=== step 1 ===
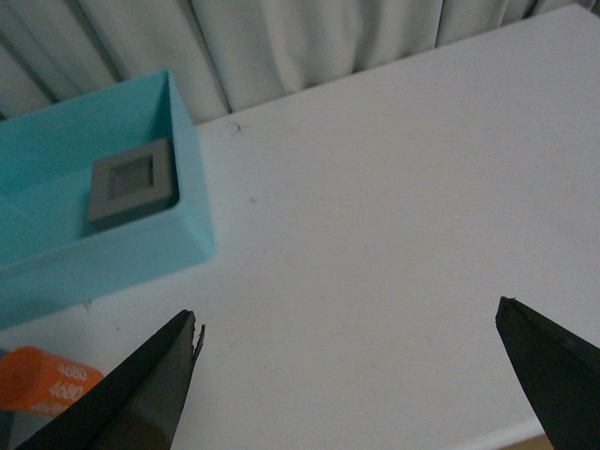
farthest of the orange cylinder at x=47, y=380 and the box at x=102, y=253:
the box
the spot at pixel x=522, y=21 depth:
555 millimeters
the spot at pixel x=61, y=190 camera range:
517 millimeters
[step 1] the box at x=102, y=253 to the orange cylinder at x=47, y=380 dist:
112 millimeters
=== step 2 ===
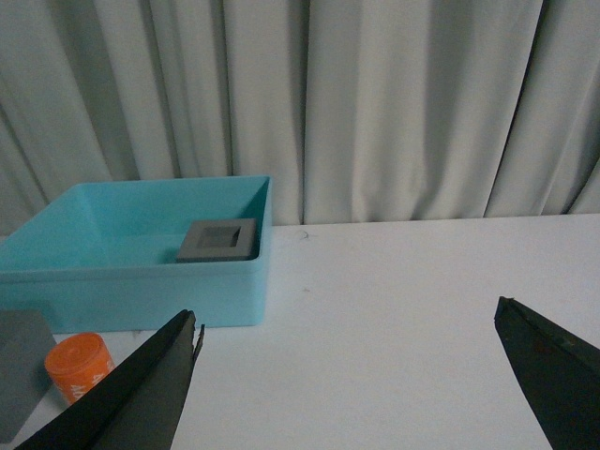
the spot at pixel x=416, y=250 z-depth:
583 millimeters
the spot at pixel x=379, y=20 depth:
478 millimeters
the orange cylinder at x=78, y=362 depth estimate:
315 millimeters
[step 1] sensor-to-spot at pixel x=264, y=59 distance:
491 millimeters
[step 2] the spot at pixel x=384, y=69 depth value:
516 millimeters
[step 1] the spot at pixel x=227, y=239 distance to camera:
429 millimeters
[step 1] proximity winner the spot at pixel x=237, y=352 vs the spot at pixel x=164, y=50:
the spot at pixel x=237, y=352
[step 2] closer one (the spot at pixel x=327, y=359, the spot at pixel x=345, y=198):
the spot at pixel x=327, y=359
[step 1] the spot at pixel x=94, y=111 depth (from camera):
468 millimeters
